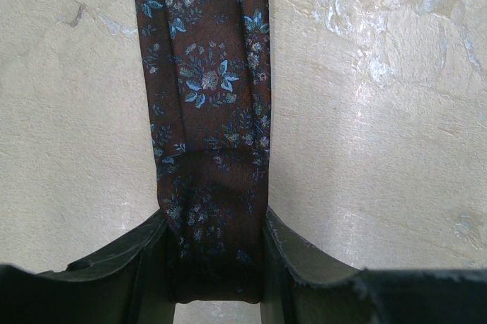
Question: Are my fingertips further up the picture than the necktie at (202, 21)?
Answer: no

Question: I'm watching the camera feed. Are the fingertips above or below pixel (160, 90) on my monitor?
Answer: below

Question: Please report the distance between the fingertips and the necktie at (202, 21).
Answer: 88 millimetres

